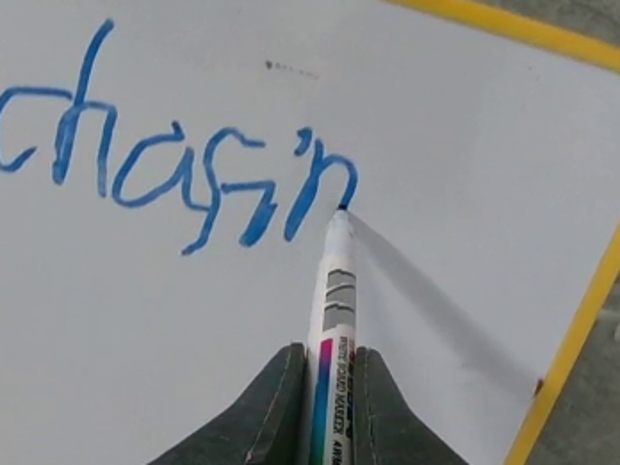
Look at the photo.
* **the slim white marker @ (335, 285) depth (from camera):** 161 mm
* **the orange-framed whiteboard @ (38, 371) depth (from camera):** 242 mm
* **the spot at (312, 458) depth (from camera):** 110 mm
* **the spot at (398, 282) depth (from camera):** 210 mm
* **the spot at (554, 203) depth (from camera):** 195 mm
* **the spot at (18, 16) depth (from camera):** 200 mm
